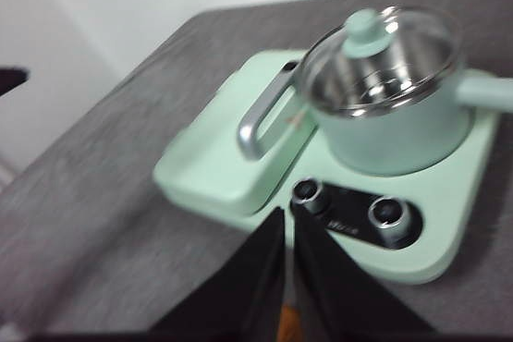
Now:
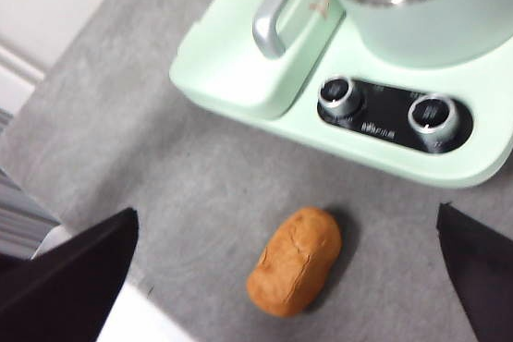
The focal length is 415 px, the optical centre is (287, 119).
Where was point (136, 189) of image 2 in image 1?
[99, 286]
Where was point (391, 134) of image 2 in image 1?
[354, 231]
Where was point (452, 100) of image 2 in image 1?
[405, 202]
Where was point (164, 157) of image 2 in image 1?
[133, 256]
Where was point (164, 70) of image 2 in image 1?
[144, 172]
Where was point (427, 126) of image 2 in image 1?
[385, 222]
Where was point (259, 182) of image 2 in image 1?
hidden
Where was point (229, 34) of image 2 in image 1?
[214, 139]
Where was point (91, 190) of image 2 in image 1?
[49, 289]
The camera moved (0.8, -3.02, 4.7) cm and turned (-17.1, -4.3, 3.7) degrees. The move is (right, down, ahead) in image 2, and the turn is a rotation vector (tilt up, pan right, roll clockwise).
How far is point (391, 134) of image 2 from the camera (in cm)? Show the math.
In image 1: (354, 231)
Lens distortion: small
Corrected for the turn = (354, 231) rotated by (17.1, 4.3, -3.7) degrees = (387, 100)
Parallax in y = 100 - 134 = -34 px
Pixels from centre = 100 - 119 = -19 px
Depth = (focal length * move down - pixels from centre * move ahead) / parallax = (415 * (-3.02) - (-19) * 4.7) / (-34) = (-1253.3 - (-89.3)) / (-34) = -1164 / (-34) = 34.2 cm
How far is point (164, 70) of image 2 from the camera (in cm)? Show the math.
In image 1: (144, 172)
Lens distortion: small
Corrected for the turn = (144, 172) rotated by (17.1, 4.3, -3.7) degrees = (177, 55)
Parallax in y = 55 - 70 = -15 px
Pixels from centre = 55 - 119 = -64 px
Depth = (focal length * move down - pixels from centre * move ahead) / parallax = (415 * (-3.02) - (-64) * 4.7) / (-15) = (-1253.3 - (-300.8)) / (-15) = -952.5 / (-15) = 63.5 cm
